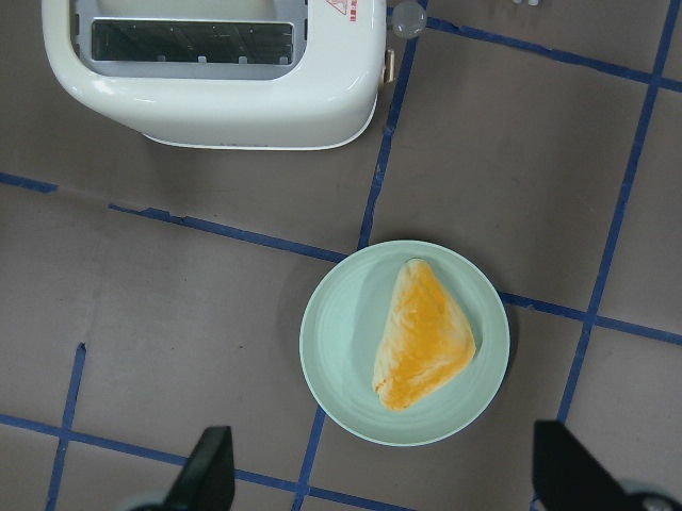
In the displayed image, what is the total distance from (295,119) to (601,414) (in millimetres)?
422

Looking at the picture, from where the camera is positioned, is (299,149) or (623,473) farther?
(623,473)

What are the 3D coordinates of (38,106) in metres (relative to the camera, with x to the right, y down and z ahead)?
(-0.297, -0.140, 0.472)

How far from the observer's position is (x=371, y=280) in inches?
18.89

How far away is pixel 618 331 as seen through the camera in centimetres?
49.2

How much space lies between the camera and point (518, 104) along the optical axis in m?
0.476

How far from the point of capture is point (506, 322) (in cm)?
46.6

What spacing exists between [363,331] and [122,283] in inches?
9.56

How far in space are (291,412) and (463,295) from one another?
207 millimetres

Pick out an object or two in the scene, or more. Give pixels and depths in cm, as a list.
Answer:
- green plate (341, 363): 48.6 cm

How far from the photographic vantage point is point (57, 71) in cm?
31.4

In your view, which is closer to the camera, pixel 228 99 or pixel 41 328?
pixel 228 99

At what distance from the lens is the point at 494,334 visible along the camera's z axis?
1.571 ft

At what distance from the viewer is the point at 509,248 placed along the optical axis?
48.6 cm

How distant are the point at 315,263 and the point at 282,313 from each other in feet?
0.196

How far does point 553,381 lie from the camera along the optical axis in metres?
0.495

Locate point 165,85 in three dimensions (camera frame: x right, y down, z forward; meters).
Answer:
(-0.116, -0.106, 0.313)
